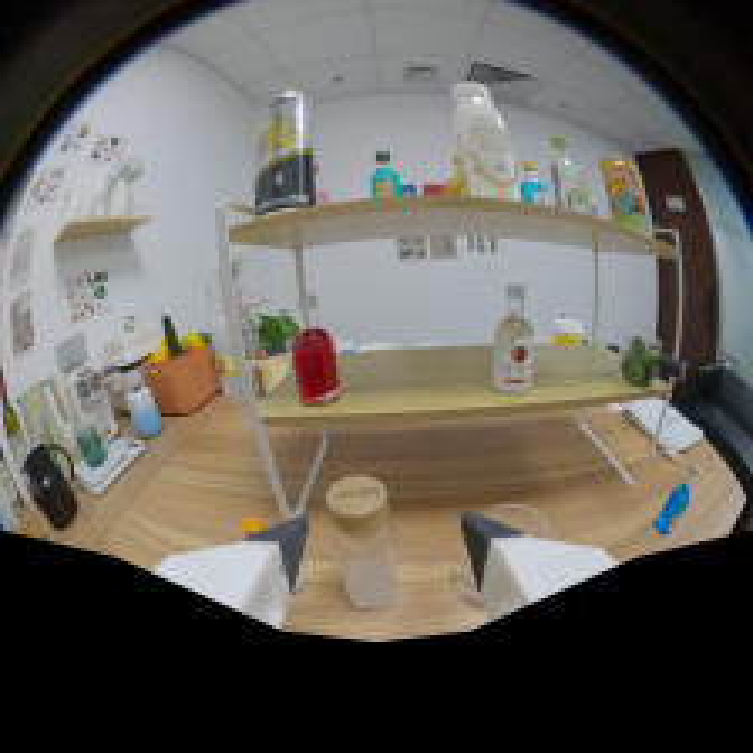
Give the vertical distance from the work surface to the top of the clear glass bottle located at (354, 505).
Approx. 5.7 inches
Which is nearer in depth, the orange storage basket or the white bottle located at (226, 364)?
The orange storage basket
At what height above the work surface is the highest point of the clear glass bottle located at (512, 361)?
Approx. 9.7 inches
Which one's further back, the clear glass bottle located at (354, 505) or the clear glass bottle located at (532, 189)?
The clear glass bottle located at (532, 189)
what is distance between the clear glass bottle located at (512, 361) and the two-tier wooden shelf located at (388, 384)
Approx. 5.0 inches
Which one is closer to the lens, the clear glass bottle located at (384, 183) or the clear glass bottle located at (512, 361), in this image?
The clear glass bottle located at (512, 361)
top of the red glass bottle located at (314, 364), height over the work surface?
Approx. 8.8 inches
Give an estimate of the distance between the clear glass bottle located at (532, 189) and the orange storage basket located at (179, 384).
Approx. 30.8 inches
